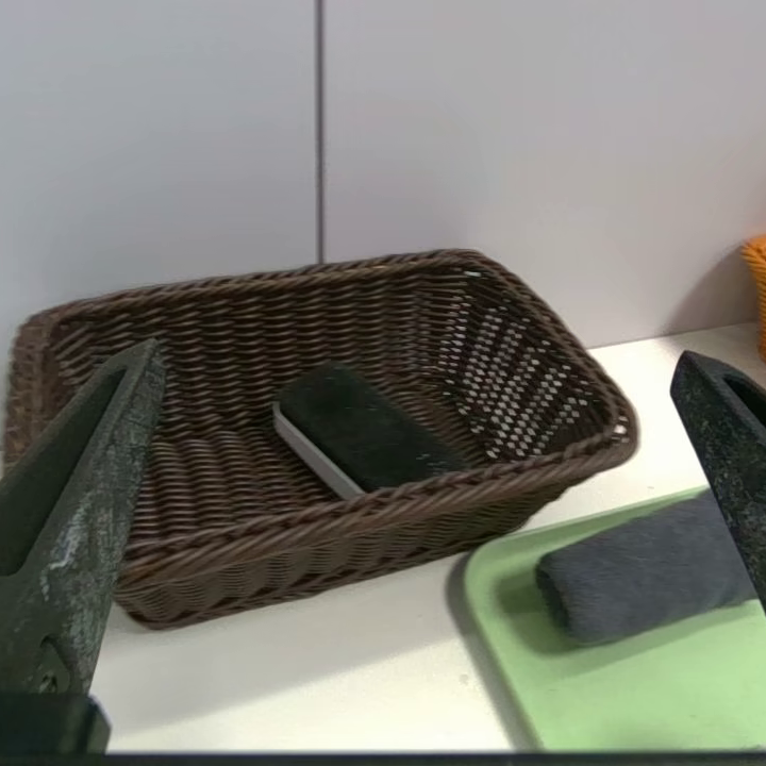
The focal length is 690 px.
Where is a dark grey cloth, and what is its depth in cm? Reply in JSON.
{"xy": [650, 572], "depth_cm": 33.0}
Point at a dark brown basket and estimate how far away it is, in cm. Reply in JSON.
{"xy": [249, 538], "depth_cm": 27.9}
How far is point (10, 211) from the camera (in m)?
0.360
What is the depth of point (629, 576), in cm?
32.8
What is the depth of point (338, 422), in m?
0.407
